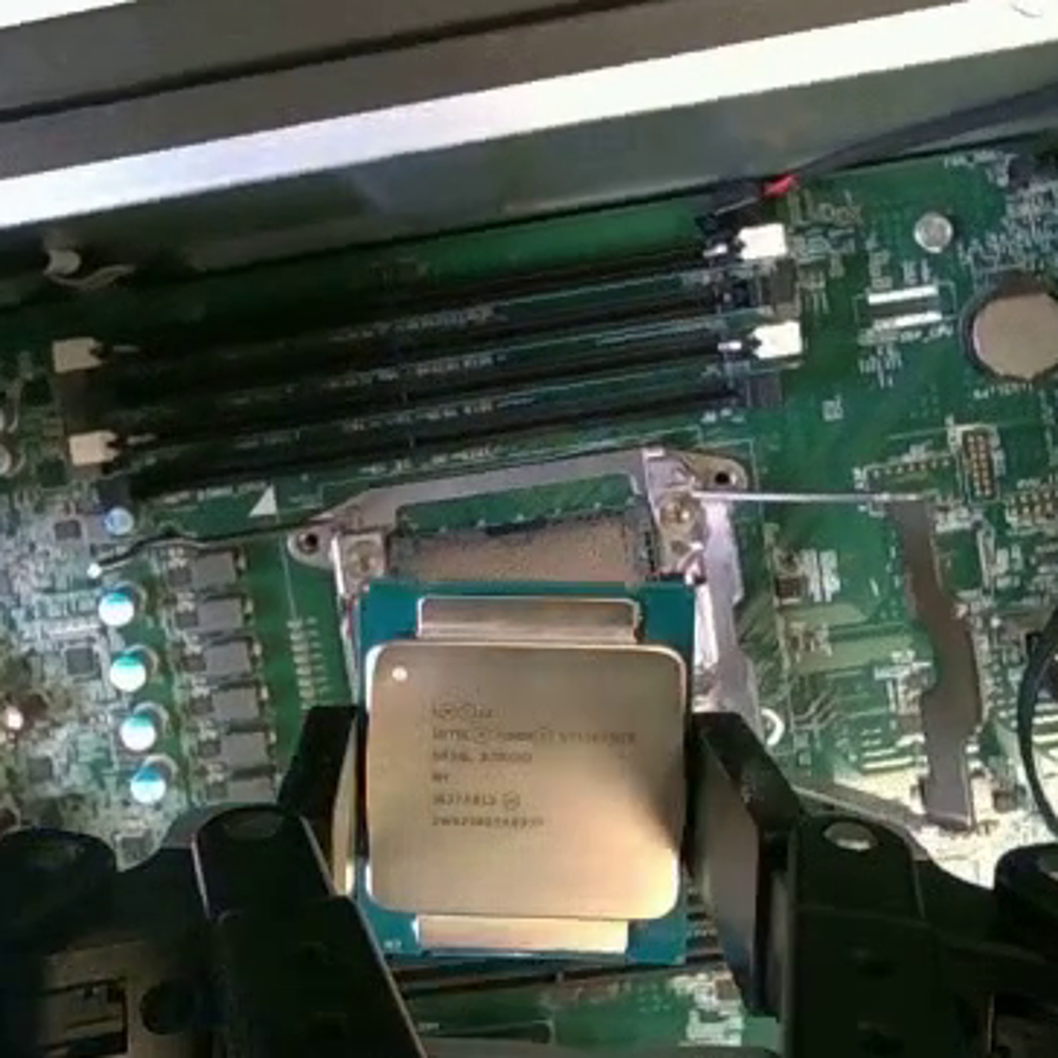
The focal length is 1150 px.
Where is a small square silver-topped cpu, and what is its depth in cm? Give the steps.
Location: (527, 762)
Edge pixels: (368, 776), (684, 784)
Span in pixels = √((684 − 368)² + (784 − 776)²) = 316 px
True span ≈ 3.9 cm
Distance from the camera = focal length × true span ÷ span in pixels = 1150 × 3.9 ÷ 316 = 14.2 cm
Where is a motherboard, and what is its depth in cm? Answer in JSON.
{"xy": [861, 408], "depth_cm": 25.3}
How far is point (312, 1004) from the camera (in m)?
0.077
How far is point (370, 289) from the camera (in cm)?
25.8
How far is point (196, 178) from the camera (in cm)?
10.8
